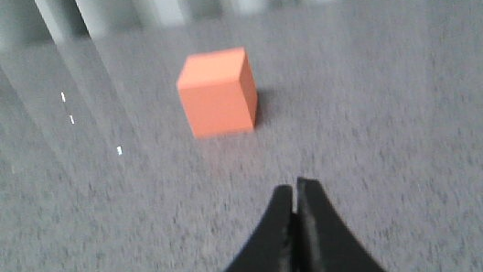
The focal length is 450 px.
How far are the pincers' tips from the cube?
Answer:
308 millimetres
